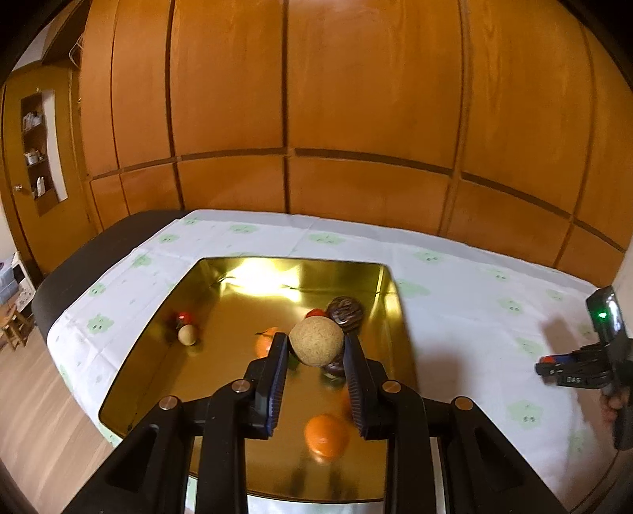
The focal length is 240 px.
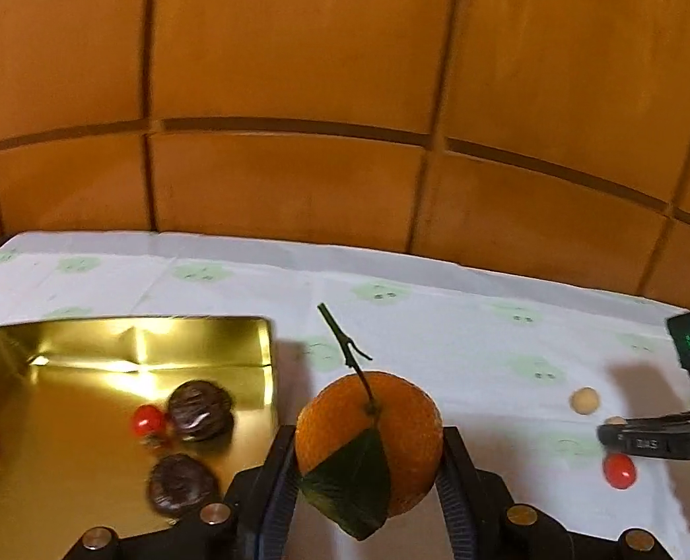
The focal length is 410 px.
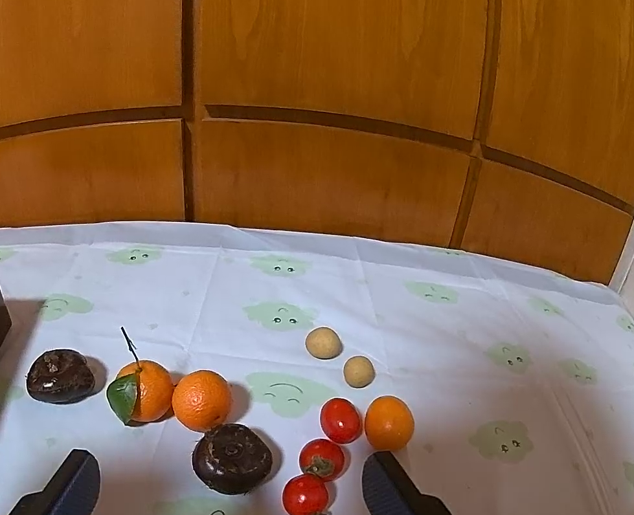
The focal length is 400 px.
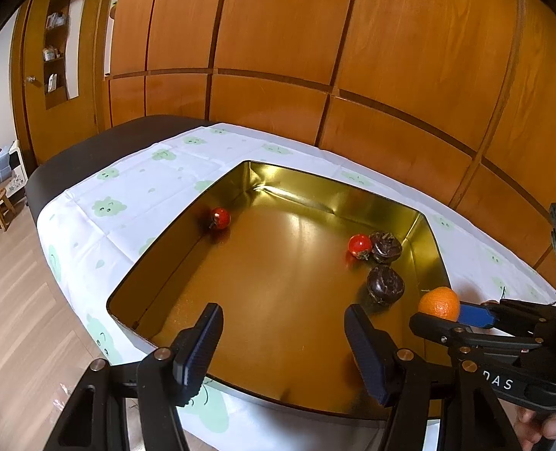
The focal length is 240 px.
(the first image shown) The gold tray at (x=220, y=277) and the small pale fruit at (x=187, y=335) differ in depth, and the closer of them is the small pale fruit.
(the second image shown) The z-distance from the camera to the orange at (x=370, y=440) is 9 cm.
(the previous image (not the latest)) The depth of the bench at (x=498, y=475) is 24 cm.
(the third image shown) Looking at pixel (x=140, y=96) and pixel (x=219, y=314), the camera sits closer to pixel (x=219, y=314).
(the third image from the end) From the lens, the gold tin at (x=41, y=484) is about 20 cm away.
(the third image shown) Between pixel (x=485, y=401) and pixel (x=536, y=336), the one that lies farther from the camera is pixel (x=536, y=336).
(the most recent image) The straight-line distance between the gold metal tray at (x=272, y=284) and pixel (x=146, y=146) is 45 cm.
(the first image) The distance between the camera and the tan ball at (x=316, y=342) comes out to 11 cm.
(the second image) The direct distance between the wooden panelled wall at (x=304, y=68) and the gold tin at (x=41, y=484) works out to 49 cm.
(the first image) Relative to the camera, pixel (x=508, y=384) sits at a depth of 21 cm.
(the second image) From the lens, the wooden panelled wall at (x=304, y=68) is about 44 cm away.
